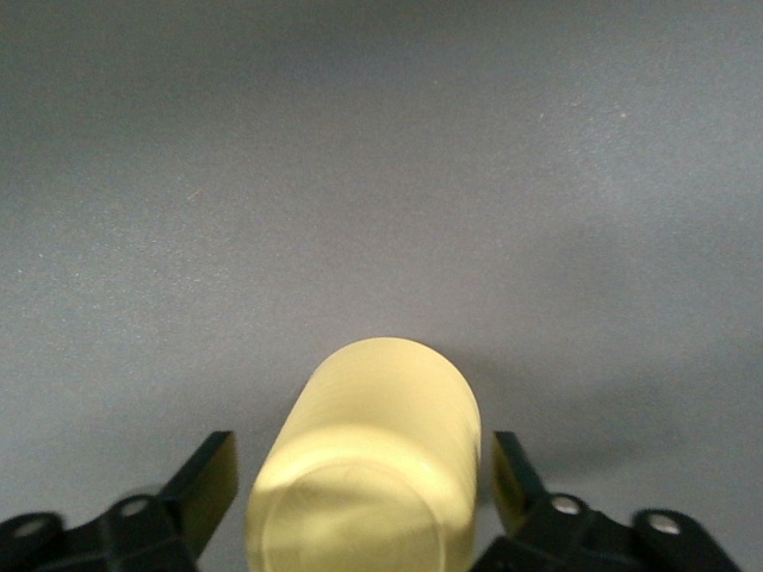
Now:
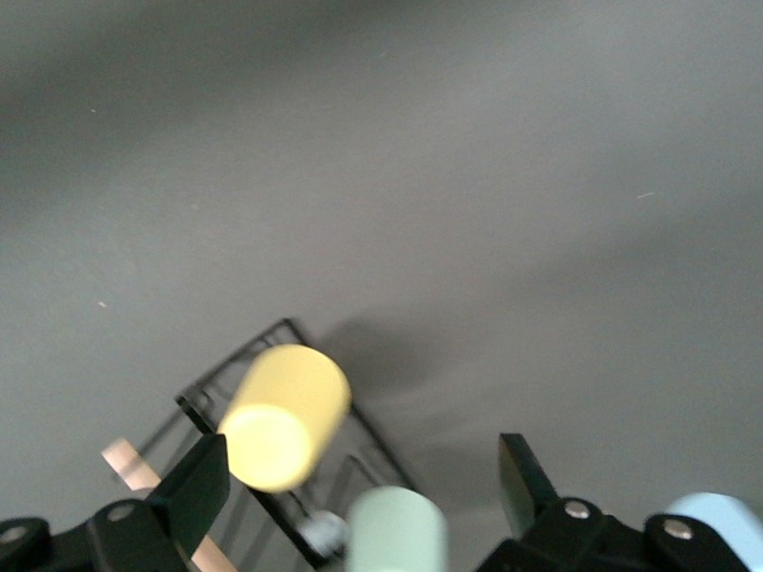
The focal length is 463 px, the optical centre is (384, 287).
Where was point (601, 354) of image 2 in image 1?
out of view
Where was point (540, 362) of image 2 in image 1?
out of view
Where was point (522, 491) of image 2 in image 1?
on the gripper
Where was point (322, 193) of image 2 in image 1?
[45, 430]
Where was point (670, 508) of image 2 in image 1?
out of view
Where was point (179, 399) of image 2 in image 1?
out of view
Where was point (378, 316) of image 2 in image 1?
out of view
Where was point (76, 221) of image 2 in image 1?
out of view
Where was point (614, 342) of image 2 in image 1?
out of view
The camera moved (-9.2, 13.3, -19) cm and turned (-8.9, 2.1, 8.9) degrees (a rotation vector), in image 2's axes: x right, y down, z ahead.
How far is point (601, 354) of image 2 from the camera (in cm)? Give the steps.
Match in image 1: out of view, so can't triangulate
Depth ≈ 41.3 cm
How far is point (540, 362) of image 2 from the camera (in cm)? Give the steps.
Match in image 1: out of view, so can't triangulate
Depth ≈ 41.6 cm
